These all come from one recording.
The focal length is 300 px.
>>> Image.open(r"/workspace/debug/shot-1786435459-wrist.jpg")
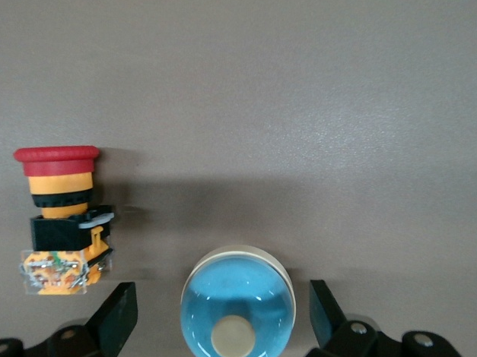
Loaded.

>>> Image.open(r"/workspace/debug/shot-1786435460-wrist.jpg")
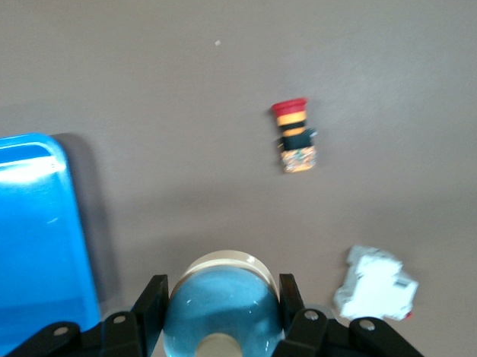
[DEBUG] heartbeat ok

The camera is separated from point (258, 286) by 5.3 in.
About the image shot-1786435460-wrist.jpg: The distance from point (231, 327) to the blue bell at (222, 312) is 0.3 in.
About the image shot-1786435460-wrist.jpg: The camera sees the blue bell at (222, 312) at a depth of 5.0 in.
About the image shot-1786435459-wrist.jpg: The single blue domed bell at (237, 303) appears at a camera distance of 5.5 in.
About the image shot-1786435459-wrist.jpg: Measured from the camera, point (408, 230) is 6.4 in away.
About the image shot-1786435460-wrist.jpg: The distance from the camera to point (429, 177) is 13.2 in.
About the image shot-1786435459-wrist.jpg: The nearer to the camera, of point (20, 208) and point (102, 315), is point (102, 315).
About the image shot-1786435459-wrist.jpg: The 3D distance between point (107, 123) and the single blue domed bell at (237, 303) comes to 4.9 in.
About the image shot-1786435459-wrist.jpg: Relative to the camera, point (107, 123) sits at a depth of 6.8 in.
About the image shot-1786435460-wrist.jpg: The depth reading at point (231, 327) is 4.9 in.
